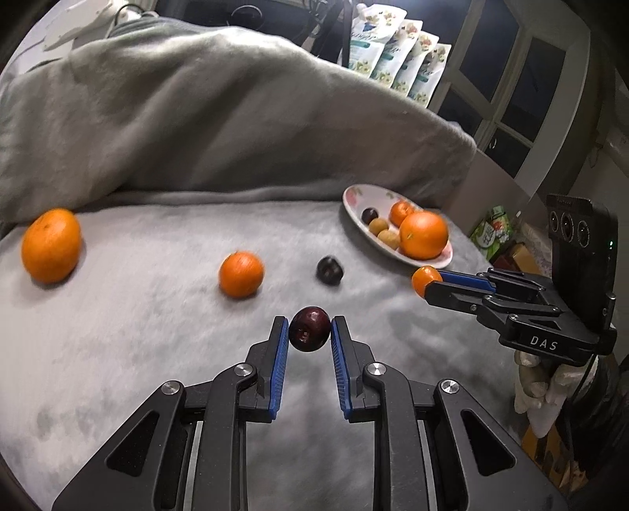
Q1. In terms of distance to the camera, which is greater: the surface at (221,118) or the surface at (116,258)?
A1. surface at (221,118)

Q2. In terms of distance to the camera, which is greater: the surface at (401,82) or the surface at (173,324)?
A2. surface at (401,82)

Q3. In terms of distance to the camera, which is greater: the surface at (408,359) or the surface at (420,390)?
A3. surface at (408,359)

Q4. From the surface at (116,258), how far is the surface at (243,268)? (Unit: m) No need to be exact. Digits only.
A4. 0.13

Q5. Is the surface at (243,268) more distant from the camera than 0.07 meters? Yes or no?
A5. yes

